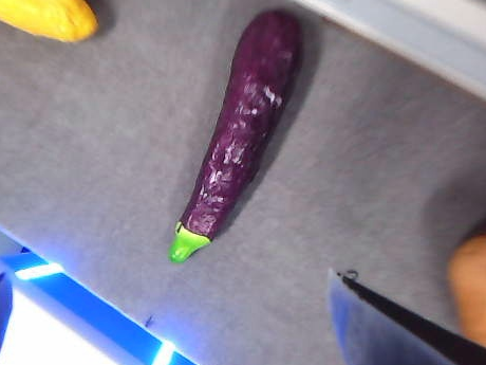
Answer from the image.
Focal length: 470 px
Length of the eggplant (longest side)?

approx. 15.2cm

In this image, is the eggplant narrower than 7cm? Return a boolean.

true

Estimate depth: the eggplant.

approx. 28.3cm

